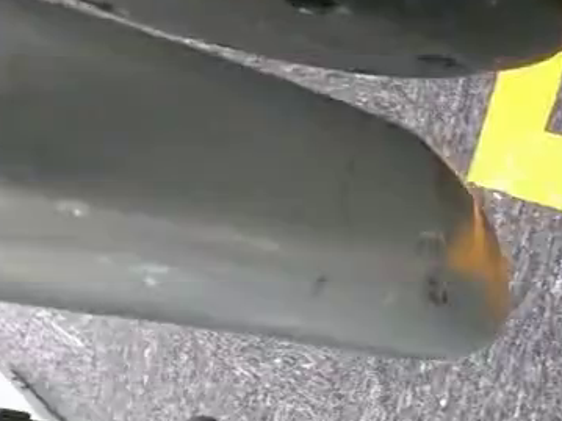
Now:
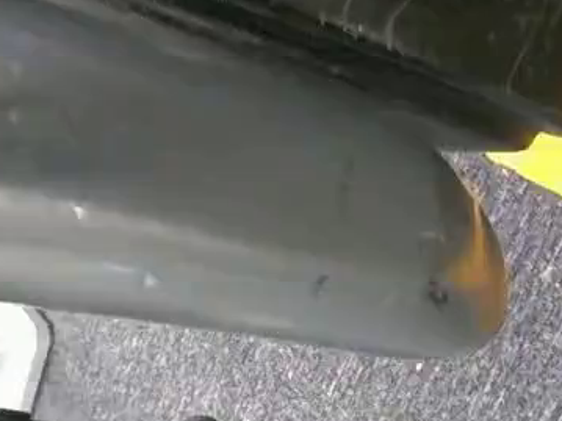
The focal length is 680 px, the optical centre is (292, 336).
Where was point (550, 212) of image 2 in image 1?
[549, 226]
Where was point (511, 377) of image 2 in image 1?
[539, 398]
